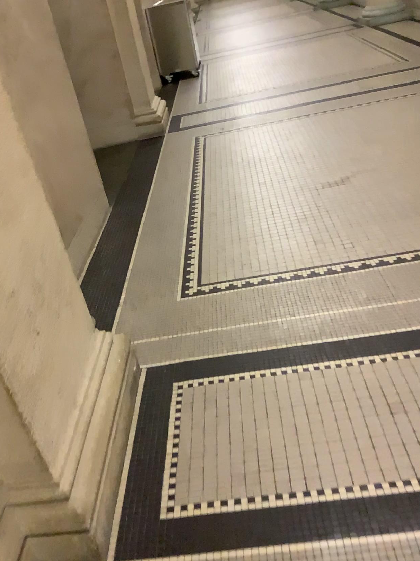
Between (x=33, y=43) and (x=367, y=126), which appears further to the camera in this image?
(x=367, y=126)

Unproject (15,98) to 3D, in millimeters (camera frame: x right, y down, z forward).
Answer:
(-900, -840, 2465)

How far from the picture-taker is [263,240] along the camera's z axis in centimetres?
296

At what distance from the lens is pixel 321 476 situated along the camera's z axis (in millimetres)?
1568

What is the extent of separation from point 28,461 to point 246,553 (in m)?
0.62

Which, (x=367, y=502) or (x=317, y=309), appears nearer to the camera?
(x=367, y=502)

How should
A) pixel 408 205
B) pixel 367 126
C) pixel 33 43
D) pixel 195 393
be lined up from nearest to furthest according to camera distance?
pixel 195 393
pixel 33 43
pixel 408 205
pixel 367 126

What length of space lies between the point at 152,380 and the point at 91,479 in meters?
0.65

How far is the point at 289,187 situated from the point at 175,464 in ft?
7.50

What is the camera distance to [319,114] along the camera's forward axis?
496 cm

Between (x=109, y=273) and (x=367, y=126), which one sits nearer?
(x=109, y=273)

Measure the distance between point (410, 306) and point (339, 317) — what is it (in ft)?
0.93

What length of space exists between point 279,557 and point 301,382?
686 millimetres

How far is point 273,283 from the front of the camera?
2.56 meters

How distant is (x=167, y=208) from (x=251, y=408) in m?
2.05

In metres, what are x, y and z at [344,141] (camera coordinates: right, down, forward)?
(1.04, -1.07, 4.14)

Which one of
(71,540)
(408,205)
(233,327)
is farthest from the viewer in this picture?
(408,205)

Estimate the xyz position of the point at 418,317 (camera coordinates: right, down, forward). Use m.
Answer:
(0.82, 0.14, 2.13)

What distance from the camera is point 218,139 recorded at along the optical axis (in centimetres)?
486

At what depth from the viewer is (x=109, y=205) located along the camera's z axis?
152 inches

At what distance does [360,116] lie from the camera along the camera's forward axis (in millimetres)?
4663

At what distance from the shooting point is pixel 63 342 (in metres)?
1.65

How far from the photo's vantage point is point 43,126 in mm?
2854
